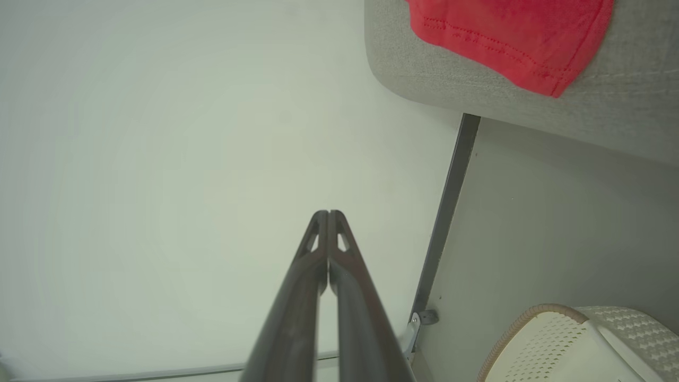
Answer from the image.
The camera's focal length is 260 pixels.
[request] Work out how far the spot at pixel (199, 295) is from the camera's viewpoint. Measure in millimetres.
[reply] Looks like 737 mm.
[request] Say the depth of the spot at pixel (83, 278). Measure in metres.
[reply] Its depth is about 0.625 m.
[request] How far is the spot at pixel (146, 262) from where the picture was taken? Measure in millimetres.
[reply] Approximately 649 mm.
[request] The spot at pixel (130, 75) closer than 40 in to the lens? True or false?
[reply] True
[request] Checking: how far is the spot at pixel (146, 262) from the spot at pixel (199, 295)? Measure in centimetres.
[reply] I'd say 16.8 cm.
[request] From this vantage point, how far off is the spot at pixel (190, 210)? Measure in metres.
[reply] It's 0.612 m away.
